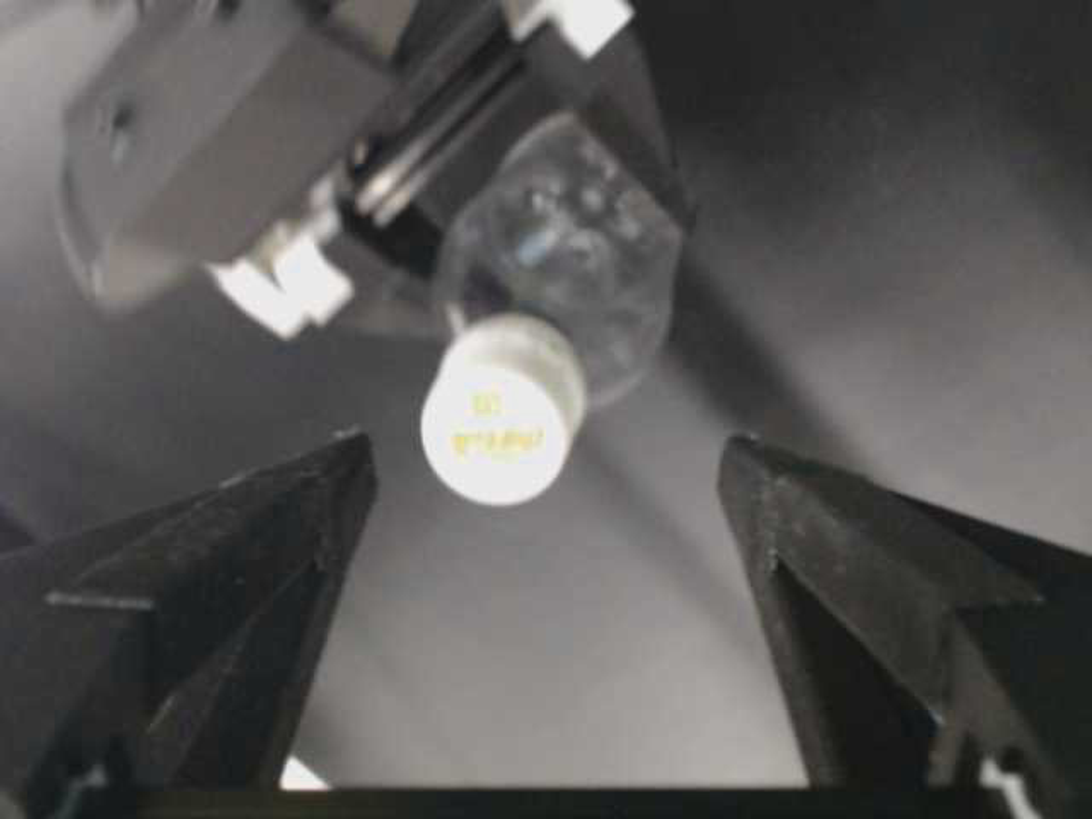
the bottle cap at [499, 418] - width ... 3.1 cm
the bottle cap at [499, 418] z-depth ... 22.6 cm
